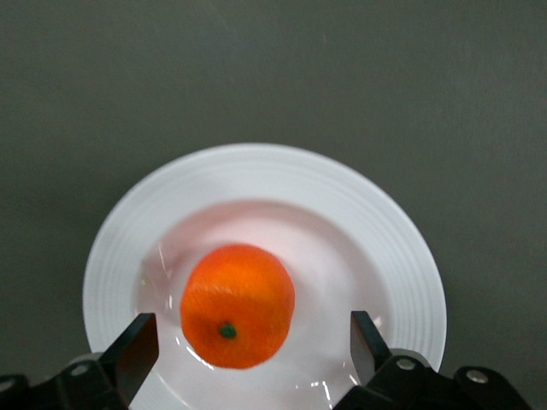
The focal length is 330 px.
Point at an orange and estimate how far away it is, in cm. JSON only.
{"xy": [238, 296], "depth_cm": 17.0}
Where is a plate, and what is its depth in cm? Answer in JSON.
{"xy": [352, 251], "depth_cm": 19.8}
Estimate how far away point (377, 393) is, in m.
0.086
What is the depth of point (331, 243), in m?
0.202
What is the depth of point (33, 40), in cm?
21.1
